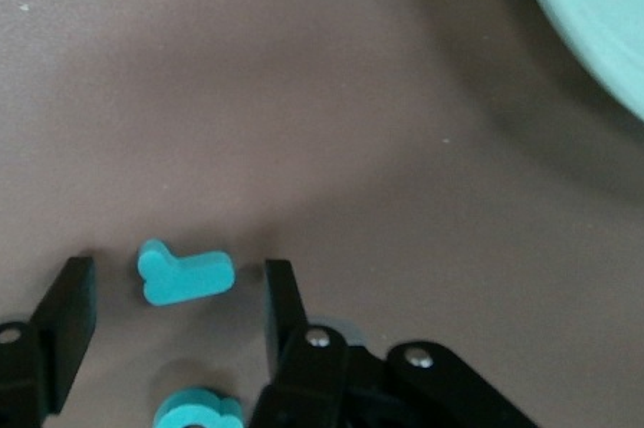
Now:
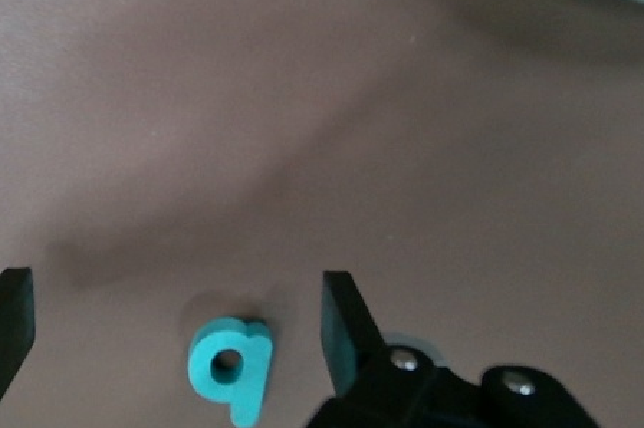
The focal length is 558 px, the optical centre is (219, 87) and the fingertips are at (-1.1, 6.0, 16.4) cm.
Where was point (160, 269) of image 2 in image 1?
[142, 325]
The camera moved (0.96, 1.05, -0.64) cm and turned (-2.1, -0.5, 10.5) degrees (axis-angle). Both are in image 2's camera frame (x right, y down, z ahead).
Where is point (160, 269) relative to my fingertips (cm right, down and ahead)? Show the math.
Match in image 1: (142, 325)
Lens distortion: small
Corrected for the turn = (142, 325) rotated by (2.1, 0.5, -10.5) degrees = (190, 310)
Parallax in y = 310 − 269 = 41 px
Pixels from centre = 310 − 87 = 223 px
Depth = (focal length × move down − pixels from centre × move ahead) / parallax = (558 × 1.05 − 223 × (-0.64)) / 41 = (585.9 − (-142.72)) / 41 = 728.62 / 41 = 17.8 cm
Right of the camera = (x − centre x) × depth / focal length = (160 − 219) × 17.8 / 558 = -1.9 cm
Down from the camera = (y − centre y) × depth / focal length = (269 − 87) × 17.8 / 558 = 5.8 cm
Offset = (right, down, depth) − fingertips = (-1.9, 5.8, 17.8) − (-1.1, 6.0, 16.4) = (-0.8, -0.2, 1.4) cm
Between the fingers? maybe
